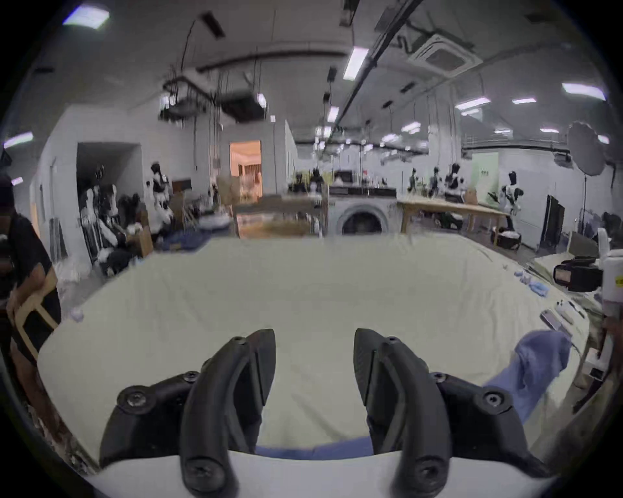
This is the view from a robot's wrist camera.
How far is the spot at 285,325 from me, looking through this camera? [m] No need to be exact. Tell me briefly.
Looking through the camera, the spot at 285,325 is about 0.4 metres away.
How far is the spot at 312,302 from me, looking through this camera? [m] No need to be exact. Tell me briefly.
Looking through the camera, the spot at 312,302 is about 0.5 metres away.
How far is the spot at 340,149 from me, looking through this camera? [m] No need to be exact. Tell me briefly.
Looking through the camera, the spot at 340,149 is about 7.2 metres away.
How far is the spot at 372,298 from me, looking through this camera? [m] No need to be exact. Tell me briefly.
Looking through the camera, the spot at 372,298 is about 0.5 metres away.
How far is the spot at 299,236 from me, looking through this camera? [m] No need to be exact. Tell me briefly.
Looking through the camera, the spot at 299,236 is about 1.6 metres away.
